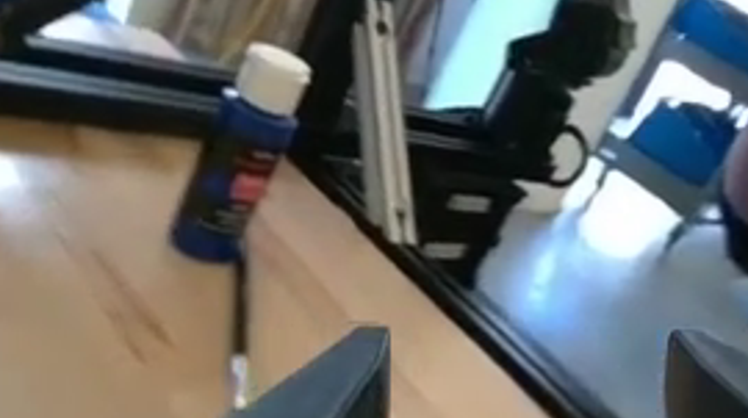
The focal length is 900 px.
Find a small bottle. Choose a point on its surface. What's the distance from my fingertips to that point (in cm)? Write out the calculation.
Where the fingertips would meet: at (526, 367), depth ~ 11.0 cm
Small bottle: at (247, 145), depth ~ 38.8 cm
Forward = object depth - fingertip depth = 38.8 - 11.0 = 27.8 cm
Right of the fingertips ~ -9.4 cm
Down from the fingertips ~ -4.7 cm
Total distance = sqrt(forward**2 + right**2 + down**2) = sqrt(27.8**2 + (-9.4)**2 + (-4.7)**2) = 29.7 cm
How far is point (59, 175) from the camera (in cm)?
42.0
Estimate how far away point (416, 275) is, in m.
0.51
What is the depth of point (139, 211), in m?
0.42
